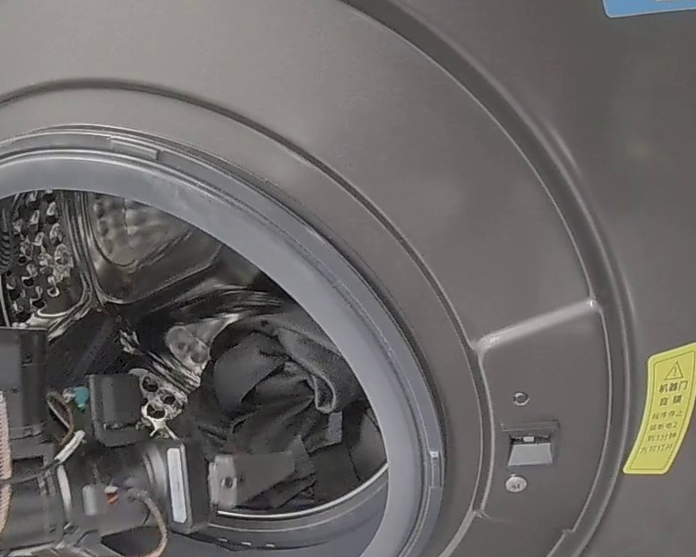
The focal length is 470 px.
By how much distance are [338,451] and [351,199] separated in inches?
10.12

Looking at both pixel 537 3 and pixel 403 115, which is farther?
pixel 403 115

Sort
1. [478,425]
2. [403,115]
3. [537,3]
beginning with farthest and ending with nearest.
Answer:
[478,425] → [403,115] → [537,3]

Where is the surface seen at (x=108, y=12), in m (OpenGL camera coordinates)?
(-0.069, 0.088, -0.126)

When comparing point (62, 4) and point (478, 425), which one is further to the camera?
point (478, 425)

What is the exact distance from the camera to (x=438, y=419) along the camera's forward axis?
0.568ft

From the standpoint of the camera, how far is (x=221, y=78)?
0.135 m

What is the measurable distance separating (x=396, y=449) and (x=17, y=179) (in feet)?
0.611

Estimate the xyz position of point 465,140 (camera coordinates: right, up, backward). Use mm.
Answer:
(33, 38, -133)

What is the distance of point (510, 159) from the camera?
0.133m

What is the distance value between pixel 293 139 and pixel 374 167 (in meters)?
0.025

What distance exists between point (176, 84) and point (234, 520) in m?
0.318

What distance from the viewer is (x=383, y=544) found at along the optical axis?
0.694 feet

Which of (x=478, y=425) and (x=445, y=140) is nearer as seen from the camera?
(x=445, y=140)

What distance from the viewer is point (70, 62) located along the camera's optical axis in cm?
13.6

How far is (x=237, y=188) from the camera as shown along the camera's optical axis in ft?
0.485

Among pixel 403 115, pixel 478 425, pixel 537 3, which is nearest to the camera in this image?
pixel 537 3

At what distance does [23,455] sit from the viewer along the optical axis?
0.166 metres

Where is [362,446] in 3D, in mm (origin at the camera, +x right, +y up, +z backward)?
(15, -127, -353)

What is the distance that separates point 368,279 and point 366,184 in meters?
0.031

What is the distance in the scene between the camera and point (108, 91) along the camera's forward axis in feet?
0.461

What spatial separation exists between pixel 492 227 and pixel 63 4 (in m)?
0.152

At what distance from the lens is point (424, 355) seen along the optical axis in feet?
0.546
